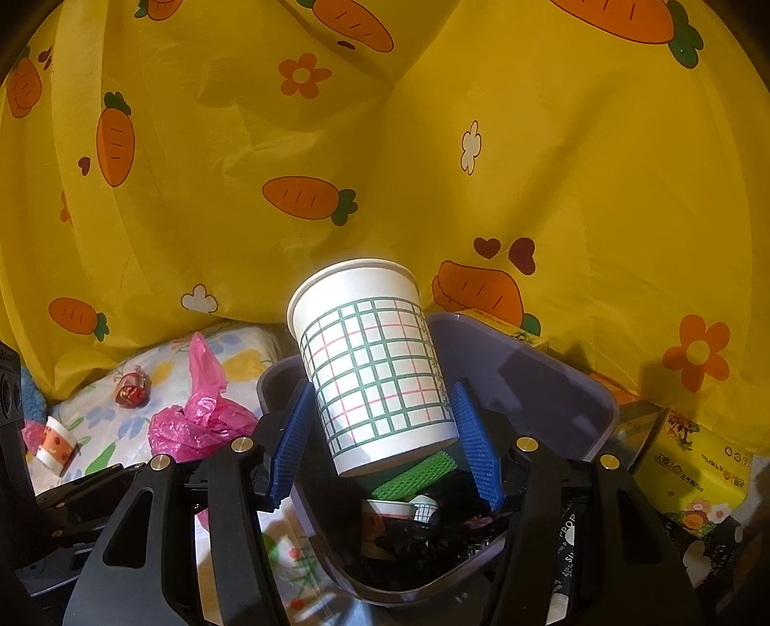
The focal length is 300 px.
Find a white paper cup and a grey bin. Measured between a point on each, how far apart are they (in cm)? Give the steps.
White paper cup: pixel (356, 318), depth: about 11.2 cm
Grey bin: pixel (552, 403), depth: about 23.3 cm
Gap in the image plane: about 18.3 cm
Depth gap = 23.3 - 11.2 = 12.1 cm
Straight-line distance = sqrt(gap in the image plane^2 + depth gap^2) = sqrt(18.3^2 + 12.1^2) = 21.9 cm
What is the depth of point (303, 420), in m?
0.098
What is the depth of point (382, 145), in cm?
45.7
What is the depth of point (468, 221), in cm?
36.7
